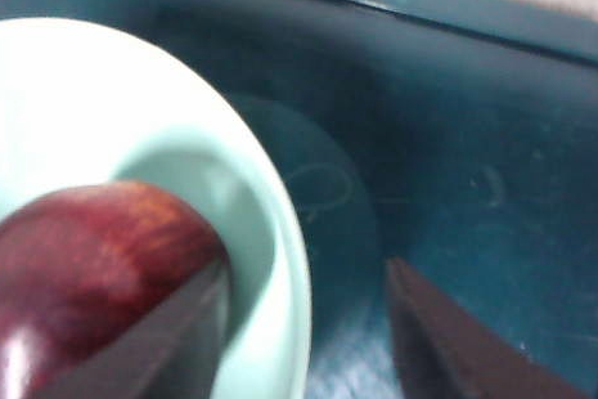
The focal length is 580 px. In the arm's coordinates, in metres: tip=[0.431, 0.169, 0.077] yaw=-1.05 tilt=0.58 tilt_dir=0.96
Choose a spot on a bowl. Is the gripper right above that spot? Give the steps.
Bowl: at (25, 117)
Where the gripper would land: (307, 279)
Error right in the picture ≈ -0.074 m
Error up in the picture ≈ 0.038 m
Picture right, in the arm's axes = (cos(yaw), sin(yaw)) = (cos(-1.05), sin(-1.05)) = (0.498, -0.867)
Picture up, in the arm's axes = (-sin(yaw), cos(yaw)) = (0.867, 0.498)
Move = error right * picture right + error up * picture up = -0.074 * (0.498, -0.867) + 0.038 * (0.867, 0.498) = (-0.004, 0.083) m
Target = tip + move = (0.431, 0.169) + (-0.004, 0.083) = (0.427, 0.252) m
Distance to move = sqrt((-0.004)^2 + 0.083^2) = 0.083 m
Lined up (within 0.02 m)? 0.083 >= 0.02, so no
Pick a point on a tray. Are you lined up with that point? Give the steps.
Tray: at (499, 156)
Where the gripper would land: (307, 279)
Error right in the picture ≈ 0.042 m
Error up in the picture ≈ 0.030 m
Picture right, in the arm's axes = (cos(yaw), sin(yaw)) = (cos(-1.05), sin(-1.05)) = (0.498, -0.867)
Picture up, in the arm's axes = (-sin(yaw), cos(yaw)) = (0.867, 0.498)
Move = error right * picture right + error up * picture up = 0.042 * (0.498, -0.867) + 0.030 * (0.867, 0.498) = (0.047, -0.021) m
Target = tip + move = (0.431, 0.169) + (0.047, -0.021) = (0.478, 0.148) m
Distance to move = sqrt(0.047^2 + (-0.021)^2) = 0.051 m
Lined up (within 0.02 m)? 0.051 >= 0.02, so no
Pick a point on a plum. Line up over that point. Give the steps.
Plum: at (76, 288)
Where the gripper would land: (307, 279)
Error right in the picture ≈ -0.041 m
Error up in the picture ≈ -0.001 m
Picture right, in the arm's axes = (cos(yaw), sin(yaw)) = (cos(-1.05), sin(-1.05)) = (0.498, -0.867)
Picture up, in the arm's axes = (-sin(yaw), cos(yaw)) = (0.867, 0.498)
Move = error right * picture right + error up * picture up = -0.041 * (0.498, -0.867) + (-0.001) * (0.867, 0.498) = (-0.021, 0.035) m
Target = tip + move = (0.431, 0.169) + (-0.021, 0.035) = (0.410, 0.204) m
Distance to move = sqrt((-0.021)^2 + 0.035^2) = 0.041 m
Lined up to begin with (within 0.02 m)? 0.041 >= 0.02, so no
